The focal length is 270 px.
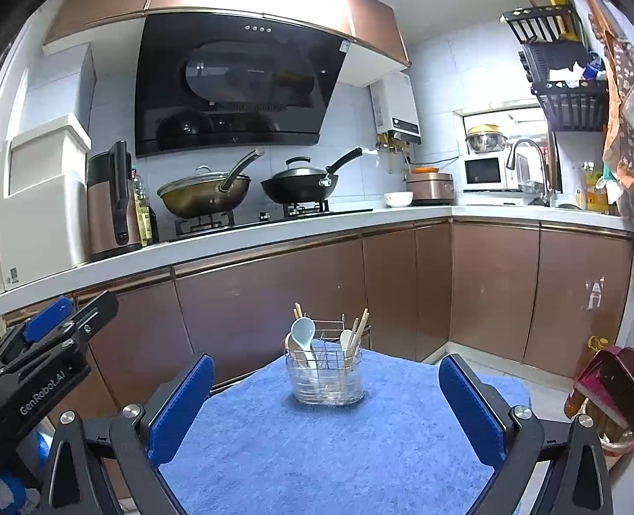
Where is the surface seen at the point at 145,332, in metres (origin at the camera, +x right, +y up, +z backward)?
(-0.396, -0.163, -0.499)

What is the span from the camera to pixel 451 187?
1501mm

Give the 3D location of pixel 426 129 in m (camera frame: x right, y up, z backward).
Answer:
(0.794, 0.962, -1.677)

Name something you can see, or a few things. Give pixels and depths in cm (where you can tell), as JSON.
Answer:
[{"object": "blue-towelled table", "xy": [321, 458], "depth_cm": 32.9}, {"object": "clear wire-framed utensil caddy", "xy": [326, 374]}]

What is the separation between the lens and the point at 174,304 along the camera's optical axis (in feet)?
1.761

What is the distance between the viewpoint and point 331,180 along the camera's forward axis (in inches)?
39.21

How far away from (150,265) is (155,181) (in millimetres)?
652

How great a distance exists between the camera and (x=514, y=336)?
0.924m

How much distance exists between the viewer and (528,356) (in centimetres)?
85.6

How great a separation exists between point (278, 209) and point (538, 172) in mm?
1506

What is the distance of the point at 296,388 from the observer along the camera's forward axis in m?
0.471

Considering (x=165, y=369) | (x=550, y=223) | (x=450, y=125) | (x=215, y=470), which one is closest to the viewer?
(x=215, y=470)

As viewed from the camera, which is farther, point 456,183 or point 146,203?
point 456,183

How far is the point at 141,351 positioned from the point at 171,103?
2.847 ft

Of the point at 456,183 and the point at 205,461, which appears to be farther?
the point at 456,183

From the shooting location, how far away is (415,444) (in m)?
0.325

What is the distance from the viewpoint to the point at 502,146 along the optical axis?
1252 mm

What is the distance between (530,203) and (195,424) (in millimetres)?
1794
